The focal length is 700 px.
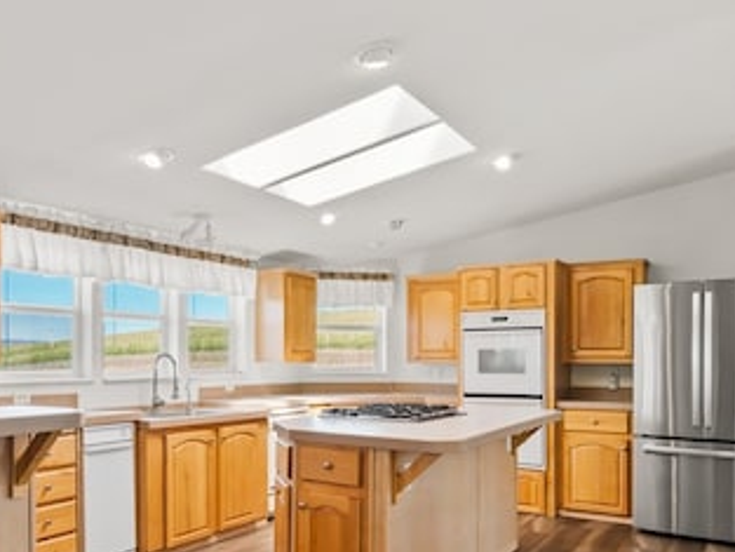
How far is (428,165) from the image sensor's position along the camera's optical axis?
447 cm

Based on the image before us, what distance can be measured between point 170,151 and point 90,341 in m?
1.52

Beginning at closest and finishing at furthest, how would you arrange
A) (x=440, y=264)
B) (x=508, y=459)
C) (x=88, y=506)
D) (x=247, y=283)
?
(x=88, y=506)
(x=508, y=459)
(x=247, y=283)
(x=440, y=264)

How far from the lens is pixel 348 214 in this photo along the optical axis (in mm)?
5159

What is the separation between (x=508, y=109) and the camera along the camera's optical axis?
3726 mm

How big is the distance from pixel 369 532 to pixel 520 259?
12.7 ft

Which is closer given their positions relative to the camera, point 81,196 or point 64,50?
point 64,50

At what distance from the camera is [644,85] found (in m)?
3.79

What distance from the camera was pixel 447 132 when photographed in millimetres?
4301

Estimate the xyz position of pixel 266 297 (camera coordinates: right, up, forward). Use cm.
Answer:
(-86, -18, 579)

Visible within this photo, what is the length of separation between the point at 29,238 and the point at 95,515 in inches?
62.5

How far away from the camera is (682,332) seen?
5003 millimetres

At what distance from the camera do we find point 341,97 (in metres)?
3.17

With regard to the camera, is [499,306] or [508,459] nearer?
[508,459]

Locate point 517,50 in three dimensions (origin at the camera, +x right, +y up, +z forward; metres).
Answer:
(0.57, 0.89, 3.10)

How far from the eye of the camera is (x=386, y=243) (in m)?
6.19

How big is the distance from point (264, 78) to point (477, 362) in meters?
3.55

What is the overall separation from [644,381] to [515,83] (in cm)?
259

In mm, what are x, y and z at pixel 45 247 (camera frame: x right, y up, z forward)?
(-1857, 168, 3830)

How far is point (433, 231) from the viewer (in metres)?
6.10

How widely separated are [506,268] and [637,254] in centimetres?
102

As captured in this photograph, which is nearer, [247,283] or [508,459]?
[508,459]

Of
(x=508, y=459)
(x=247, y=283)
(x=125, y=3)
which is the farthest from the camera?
(x=247, y=283)
